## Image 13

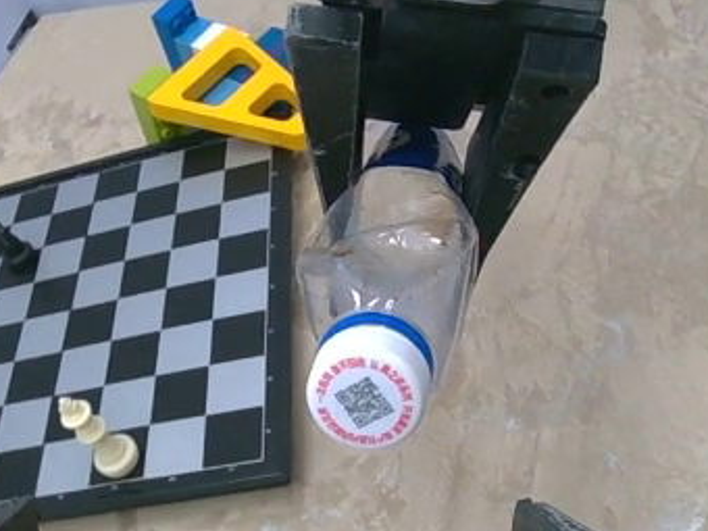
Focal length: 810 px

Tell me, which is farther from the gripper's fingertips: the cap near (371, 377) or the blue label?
The blue label.
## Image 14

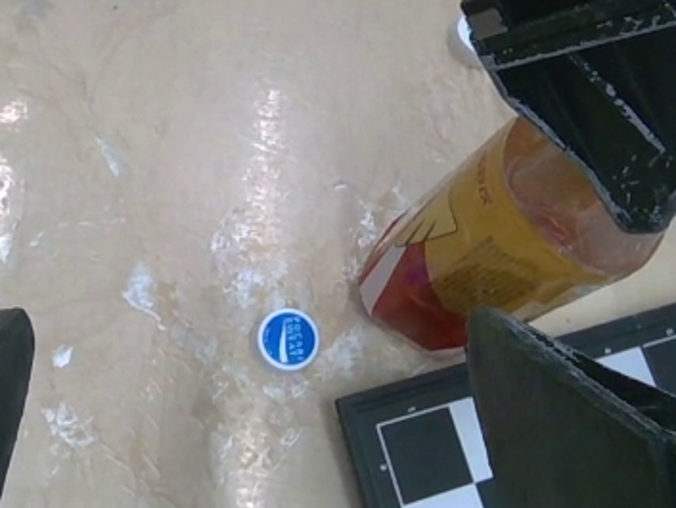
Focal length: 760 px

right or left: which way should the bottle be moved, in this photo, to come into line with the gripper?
Left.
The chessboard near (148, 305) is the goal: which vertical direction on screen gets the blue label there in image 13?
Down.
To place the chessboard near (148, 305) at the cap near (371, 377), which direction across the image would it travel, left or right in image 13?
Right.
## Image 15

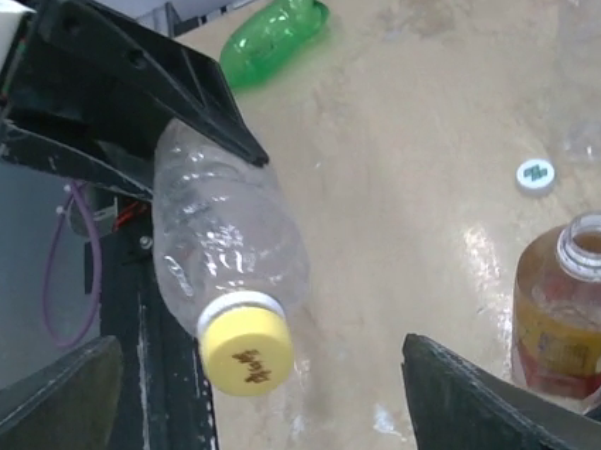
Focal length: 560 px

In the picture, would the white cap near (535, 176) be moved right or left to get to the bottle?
Left.
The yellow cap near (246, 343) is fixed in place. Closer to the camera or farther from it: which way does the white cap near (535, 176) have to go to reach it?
Closer.
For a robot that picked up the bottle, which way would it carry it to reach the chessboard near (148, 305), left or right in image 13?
Left.
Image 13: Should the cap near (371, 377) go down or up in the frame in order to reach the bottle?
Up.
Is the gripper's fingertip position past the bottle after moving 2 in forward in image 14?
No.
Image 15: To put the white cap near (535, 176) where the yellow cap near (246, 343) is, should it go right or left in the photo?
Left.
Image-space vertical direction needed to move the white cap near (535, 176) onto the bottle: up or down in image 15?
Down.
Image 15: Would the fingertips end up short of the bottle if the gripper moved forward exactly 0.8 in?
Yes.
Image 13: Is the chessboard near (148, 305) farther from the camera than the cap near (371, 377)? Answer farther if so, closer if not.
Farther.
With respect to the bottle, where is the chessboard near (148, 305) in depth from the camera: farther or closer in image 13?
Farther.
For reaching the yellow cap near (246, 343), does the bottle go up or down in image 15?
Down.
